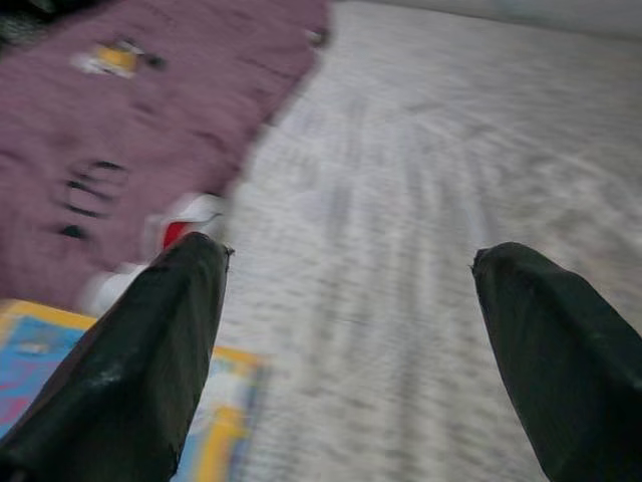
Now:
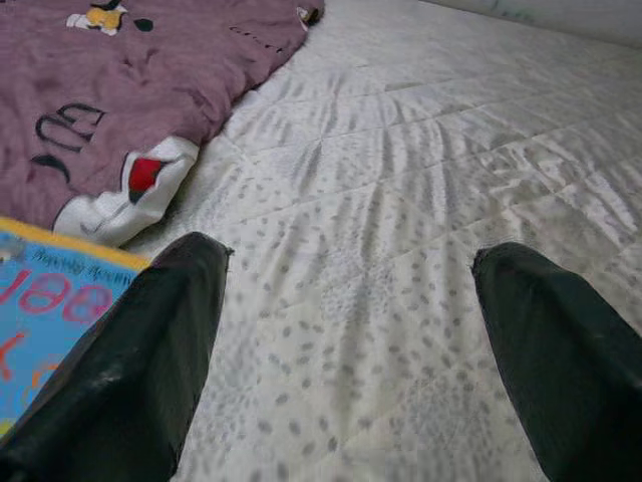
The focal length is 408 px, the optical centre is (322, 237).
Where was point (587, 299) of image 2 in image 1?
on the gripper
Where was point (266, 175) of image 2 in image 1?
[298, 225]
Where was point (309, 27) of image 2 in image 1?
[320, 50]
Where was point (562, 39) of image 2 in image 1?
[577, 41]
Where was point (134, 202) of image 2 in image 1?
hidden
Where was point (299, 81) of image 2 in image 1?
[318, 112]
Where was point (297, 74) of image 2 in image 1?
[315, 104]
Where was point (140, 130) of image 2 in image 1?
[167, 190]
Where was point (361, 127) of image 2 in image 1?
[388, 160]
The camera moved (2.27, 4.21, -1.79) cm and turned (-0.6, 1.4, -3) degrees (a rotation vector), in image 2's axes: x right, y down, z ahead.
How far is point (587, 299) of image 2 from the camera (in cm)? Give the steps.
Match in image 1: it moves with the camera, so can't triangulate
Estimated depth ≈ 6.9 cm
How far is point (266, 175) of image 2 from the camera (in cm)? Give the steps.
Match in image 1: (298, 225)
Lens distortion: small
Without the rotation = (298, 225) rotated by (0.6, -1.4, 3) degrees = (289, 219)
Parallax in y = 219 - 175 = 44 px
Pixels from centre = 219 - 237 = -18 px
Depth = (focal length * move down - pixels from centre * move ahead) / parallax = (408 * 4.21 - (-18) * (-1.79)) / 44 = (1717.68 - 32.22) / 44 = 1685.46 / 44 = 38.3 cm
